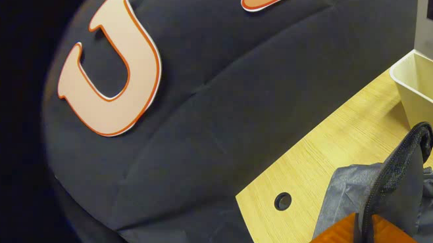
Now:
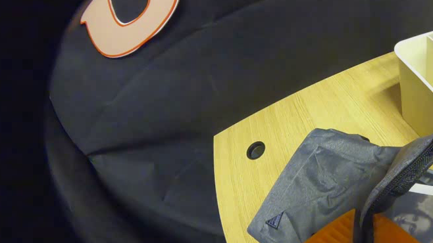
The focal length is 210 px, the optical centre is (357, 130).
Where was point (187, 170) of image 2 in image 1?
[217, 233]
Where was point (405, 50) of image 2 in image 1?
[397, 72]
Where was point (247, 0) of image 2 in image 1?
[232, 57]
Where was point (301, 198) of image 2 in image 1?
hidden
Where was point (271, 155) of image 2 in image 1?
[300, 203]
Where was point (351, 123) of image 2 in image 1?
[367, 154]
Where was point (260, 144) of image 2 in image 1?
[286, 195]
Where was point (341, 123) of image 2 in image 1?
[359, 157]
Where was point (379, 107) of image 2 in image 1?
[389, 132]
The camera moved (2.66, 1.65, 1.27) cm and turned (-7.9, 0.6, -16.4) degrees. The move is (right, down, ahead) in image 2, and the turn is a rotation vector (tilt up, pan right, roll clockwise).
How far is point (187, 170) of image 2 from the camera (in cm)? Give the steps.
Match in image 1: (217, 233)
Lens distortion: too large to triangulate
Depth by eye ≈ 57.1 cm
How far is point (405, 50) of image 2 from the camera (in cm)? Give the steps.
Match in image 1: (397, 72)
Lens distortion: too large to triangulate
Depth by eye ≈ 36.4 cm
